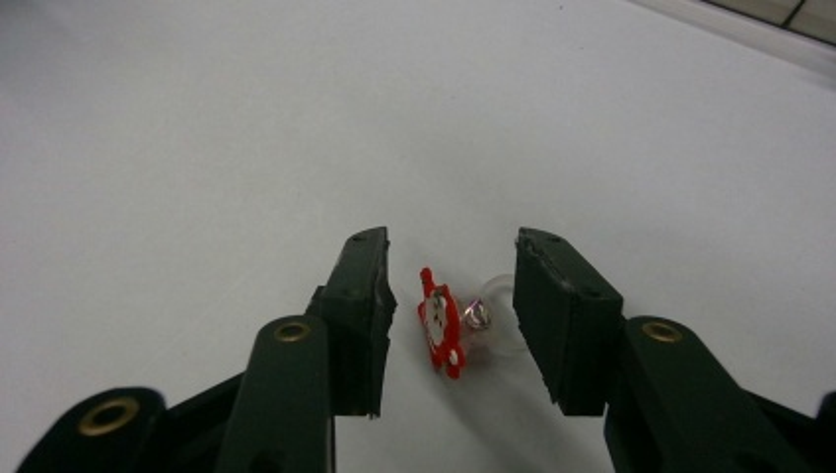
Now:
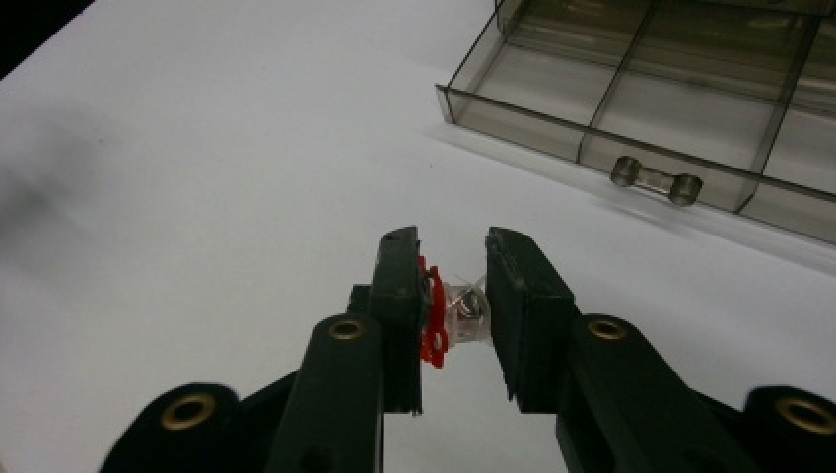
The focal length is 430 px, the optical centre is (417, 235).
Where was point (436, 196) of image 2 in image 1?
[567, 43]
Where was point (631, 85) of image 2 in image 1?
out of view
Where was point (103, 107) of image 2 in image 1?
out of view
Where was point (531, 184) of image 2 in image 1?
[708, 46]
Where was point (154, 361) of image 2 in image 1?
[137, 188]
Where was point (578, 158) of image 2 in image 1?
[793, 15]
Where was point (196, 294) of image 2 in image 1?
[209, 116]
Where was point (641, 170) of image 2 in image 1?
out of view
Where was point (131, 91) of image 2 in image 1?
out of view
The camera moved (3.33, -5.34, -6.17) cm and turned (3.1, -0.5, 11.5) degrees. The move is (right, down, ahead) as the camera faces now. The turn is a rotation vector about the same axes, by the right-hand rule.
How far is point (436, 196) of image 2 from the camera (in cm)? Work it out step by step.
In image 1: (567, 43)
Lens distortion: small
Without the rotation = (567, 43) rotated by (-3.1, 0.5, -11.5) degrees = (529, 44)
Disparity in y = 44 - 196 = -152 px
Pixels from centre = 44 - 235 = -191 px
Depth = (focal length * move down - pixels from centre * move ahead) / disparity = (430 * (-5.34) - (-191) * (-6.17)) / (-152) = (-2296.2 - 1178.47) / (-152) = -3474.67 / (-152) = 22.9 cm
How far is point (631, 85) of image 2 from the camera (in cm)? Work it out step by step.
In image 1: out of view, so can't triangulate
Depth by eye ~ 22.7 cm
